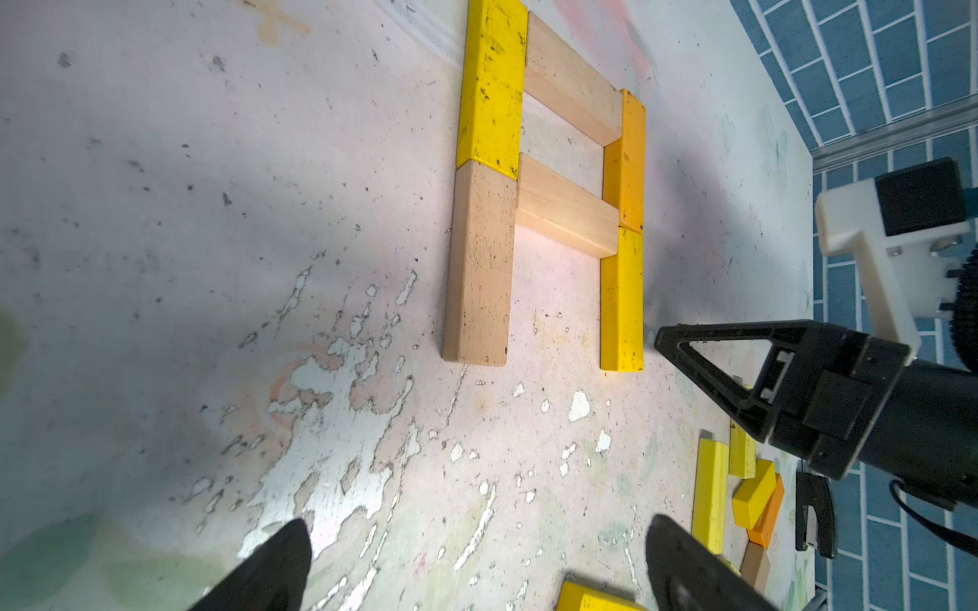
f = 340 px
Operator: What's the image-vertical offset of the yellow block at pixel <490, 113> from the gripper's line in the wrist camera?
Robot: Up: 100 mm.
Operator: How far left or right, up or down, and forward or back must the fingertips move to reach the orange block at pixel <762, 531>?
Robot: Right: 310 mm, then down: 264 mm, then forward: 175 mm.
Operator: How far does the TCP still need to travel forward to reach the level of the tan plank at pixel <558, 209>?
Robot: Roughly 138 mm.
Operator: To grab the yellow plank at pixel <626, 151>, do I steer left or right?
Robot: Right.
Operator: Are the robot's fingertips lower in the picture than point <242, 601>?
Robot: No.
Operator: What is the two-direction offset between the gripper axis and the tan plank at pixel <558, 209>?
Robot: Right: 45 mm, then up: 56 mm.
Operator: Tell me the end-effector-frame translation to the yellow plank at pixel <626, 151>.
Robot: Right: 103 mm, then up: 83 mm, then forward: 200 mm.
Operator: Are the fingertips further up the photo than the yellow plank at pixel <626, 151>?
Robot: No.
